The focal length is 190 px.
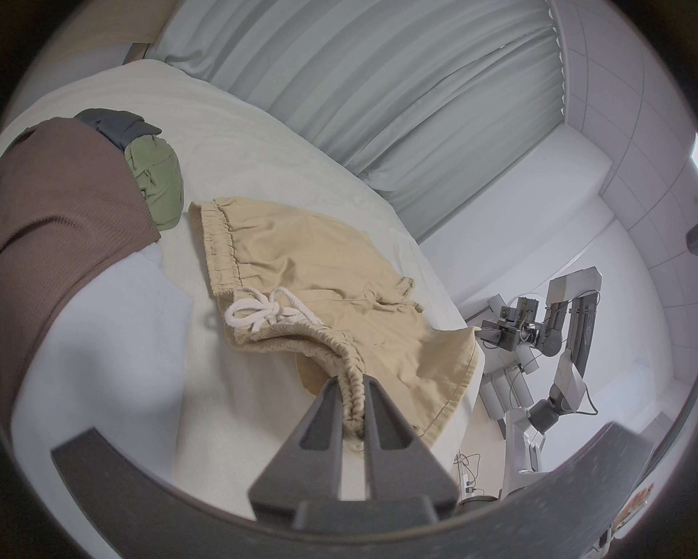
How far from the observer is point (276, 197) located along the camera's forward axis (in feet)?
1.088

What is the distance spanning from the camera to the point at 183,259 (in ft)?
0.496

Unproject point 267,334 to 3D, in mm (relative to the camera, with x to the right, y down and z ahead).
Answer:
(-54, 36, 118)

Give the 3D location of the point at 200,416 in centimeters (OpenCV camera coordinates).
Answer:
(-10.8, 9.9, 9.5)

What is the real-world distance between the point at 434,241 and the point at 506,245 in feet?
2.818

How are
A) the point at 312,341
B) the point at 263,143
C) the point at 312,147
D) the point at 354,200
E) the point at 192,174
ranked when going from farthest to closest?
1. the point at 312,147
2. the point at 354,200
3. the point at 263,143
4. the point at 192,174
5. the point at 312,341

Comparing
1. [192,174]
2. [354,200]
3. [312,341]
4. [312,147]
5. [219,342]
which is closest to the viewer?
[312,341]

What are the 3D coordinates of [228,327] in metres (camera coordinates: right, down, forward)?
(-0.104, 0.041, 0.144)

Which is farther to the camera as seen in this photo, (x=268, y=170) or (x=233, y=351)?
(x=268, y=170)

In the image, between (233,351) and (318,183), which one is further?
(318,183)

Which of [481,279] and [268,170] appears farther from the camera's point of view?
[481,279]

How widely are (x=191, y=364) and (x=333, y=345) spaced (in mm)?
121

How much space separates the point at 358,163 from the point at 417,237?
1227 mm

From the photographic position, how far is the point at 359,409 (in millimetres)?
67

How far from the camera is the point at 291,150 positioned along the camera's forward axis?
23.39 inches

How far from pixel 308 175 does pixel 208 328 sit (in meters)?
0.551

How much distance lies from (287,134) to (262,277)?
889 mm

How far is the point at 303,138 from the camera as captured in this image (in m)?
0.920

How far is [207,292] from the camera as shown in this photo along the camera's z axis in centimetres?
15.5

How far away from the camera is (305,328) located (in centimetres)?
10.1

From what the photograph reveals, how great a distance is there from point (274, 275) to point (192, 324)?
0.322 ft

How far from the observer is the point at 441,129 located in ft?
3.533

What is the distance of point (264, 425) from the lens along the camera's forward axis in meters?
0.120
